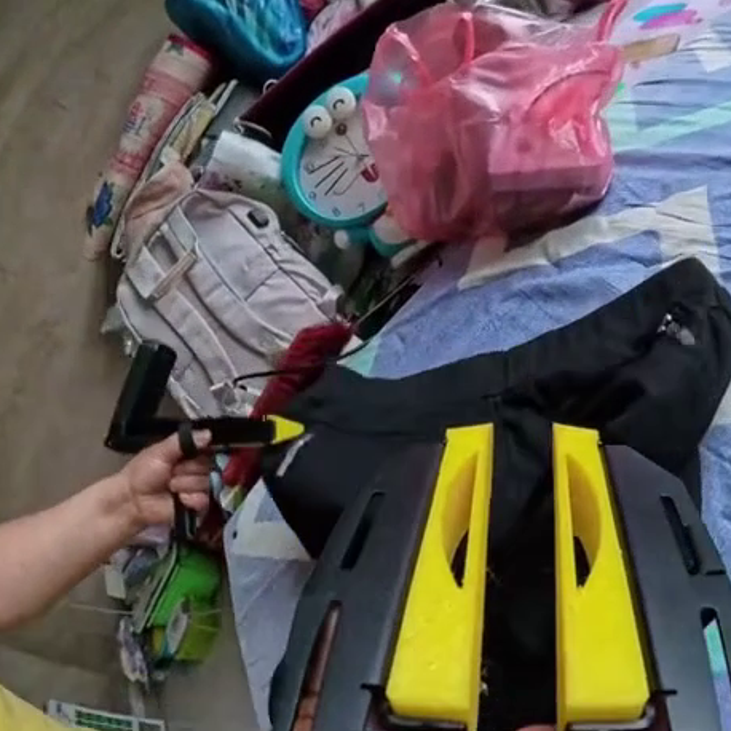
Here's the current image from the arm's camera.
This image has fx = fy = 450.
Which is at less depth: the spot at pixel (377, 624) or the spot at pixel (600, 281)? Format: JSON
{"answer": "spot at pixel (377, 624)"}

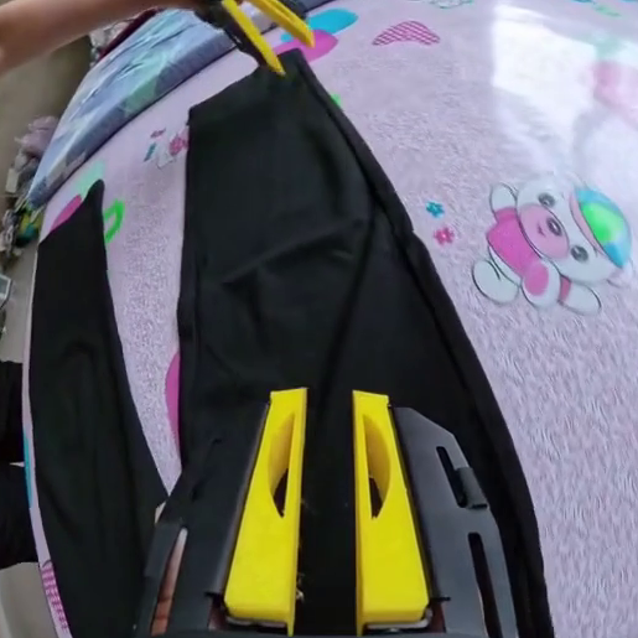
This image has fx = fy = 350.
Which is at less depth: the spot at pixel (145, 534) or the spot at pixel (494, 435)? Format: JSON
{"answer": "spot at pixel (494, 435)"}

